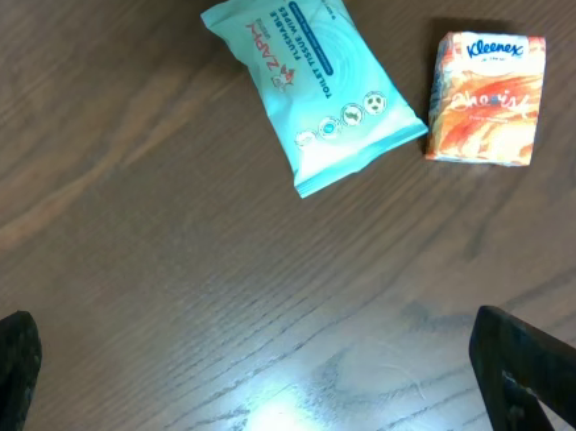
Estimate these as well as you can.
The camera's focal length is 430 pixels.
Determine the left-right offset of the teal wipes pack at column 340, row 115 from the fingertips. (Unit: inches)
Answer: Best guess: 2.1 in right.
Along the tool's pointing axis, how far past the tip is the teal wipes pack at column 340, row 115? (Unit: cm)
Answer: Around 17.6 cm forward.
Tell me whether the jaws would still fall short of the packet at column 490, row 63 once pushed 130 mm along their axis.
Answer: yes
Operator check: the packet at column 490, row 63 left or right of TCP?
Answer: Right, I think.
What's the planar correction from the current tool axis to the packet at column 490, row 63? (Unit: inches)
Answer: It's 5.3 in right and 1.5 in up in the gripper's frame.
